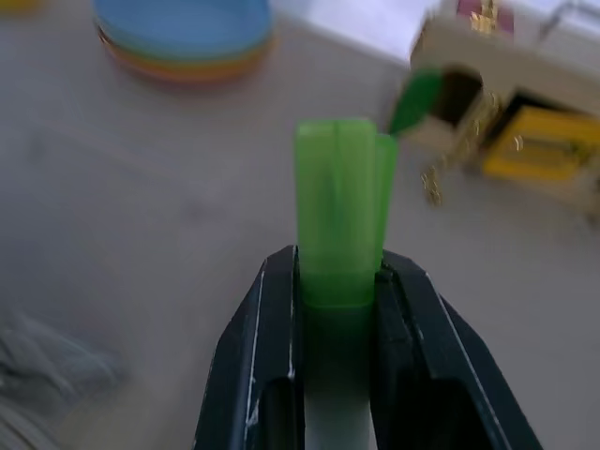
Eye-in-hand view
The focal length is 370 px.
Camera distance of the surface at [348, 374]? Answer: 0.074 m
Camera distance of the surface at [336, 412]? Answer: 0.077 m
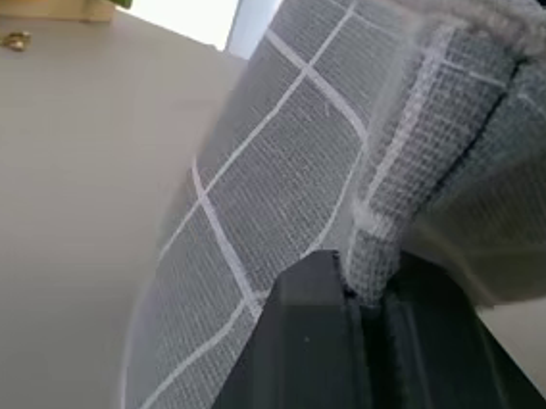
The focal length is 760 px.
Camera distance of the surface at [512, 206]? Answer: 0.087 m
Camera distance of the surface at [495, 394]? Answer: 0.066 m
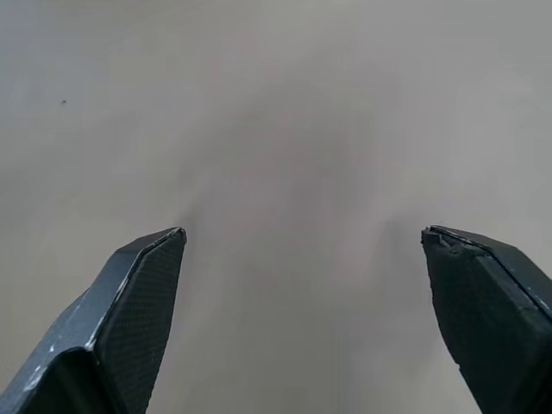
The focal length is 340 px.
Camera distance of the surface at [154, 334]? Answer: 0.077 m
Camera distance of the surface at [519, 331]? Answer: 0.060 m
